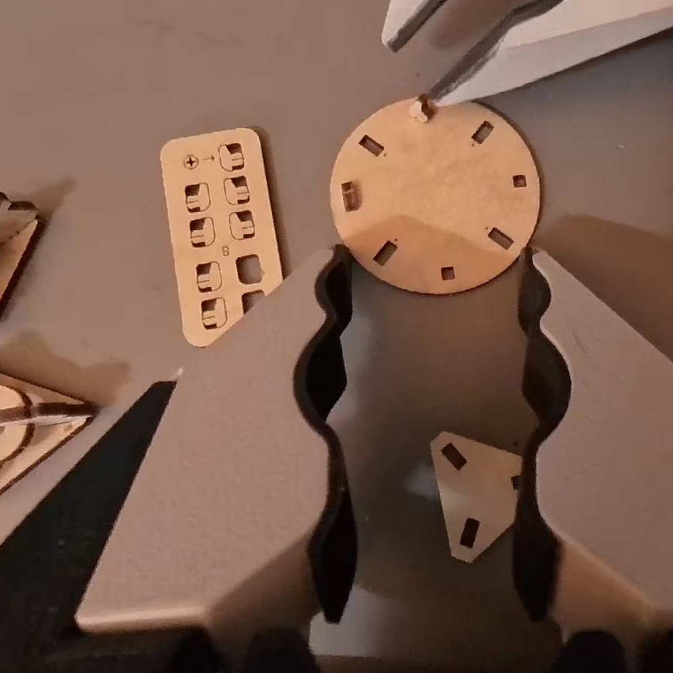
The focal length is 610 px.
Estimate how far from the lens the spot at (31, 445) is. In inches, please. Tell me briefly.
I'd say 6.1 inches.
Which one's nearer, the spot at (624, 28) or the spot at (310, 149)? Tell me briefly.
the spot at (624, 28)
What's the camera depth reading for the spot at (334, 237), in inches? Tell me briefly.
Approximately 6.1 inches.
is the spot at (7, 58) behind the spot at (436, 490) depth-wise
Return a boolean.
True
